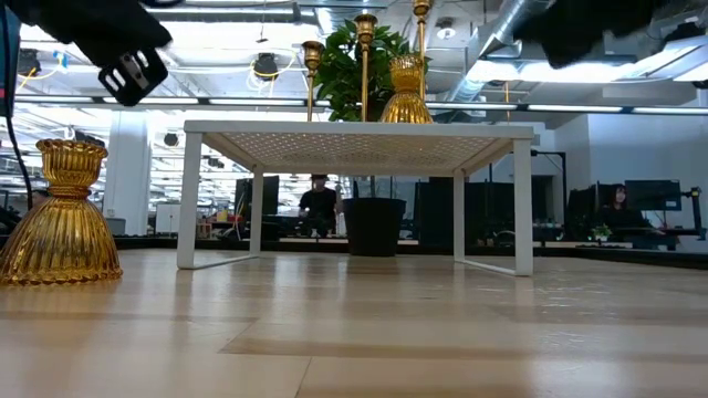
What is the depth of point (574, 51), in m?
0.358
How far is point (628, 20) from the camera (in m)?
0.261
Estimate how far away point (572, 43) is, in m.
0.301
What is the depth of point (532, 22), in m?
0.276
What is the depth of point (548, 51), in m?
0.370
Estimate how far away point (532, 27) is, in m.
0.277
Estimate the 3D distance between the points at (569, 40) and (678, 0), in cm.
8.0
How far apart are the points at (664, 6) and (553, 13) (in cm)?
8.0
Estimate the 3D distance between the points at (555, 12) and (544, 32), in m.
0.015
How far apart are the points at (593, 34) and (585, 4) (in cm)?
3.1
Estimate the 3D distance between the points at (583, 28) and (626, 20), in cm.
2.7
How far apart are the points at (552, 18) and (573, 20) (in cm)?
1.5
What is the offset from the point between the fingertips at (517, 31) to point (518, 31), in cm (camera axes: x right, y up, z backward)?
0.0, -0.1, 0.3
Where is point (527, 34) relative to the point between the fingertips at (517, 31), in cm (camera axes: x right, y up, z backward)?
0.6, -0.5, 0.5
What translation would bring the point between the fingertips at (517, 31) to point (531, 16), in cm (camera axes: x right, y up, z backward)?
0.8, 0.9, 0.7
